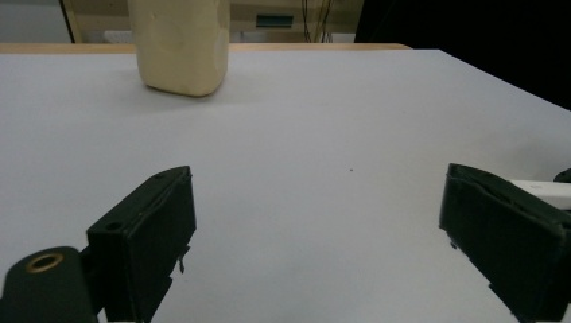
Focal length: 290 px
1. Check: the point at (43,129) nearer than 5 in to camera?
No.
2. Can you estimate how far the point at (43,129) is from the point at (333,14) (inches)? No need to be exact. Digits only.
67
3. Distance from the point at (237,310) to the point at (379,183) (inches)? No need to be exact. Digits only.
6
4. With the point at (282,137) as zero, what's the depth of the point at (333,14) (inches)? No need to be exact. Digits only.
54
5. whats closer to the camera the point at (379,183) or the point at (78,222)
point at (78,222)
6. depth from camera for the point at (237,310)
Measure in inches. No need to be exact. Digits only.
6
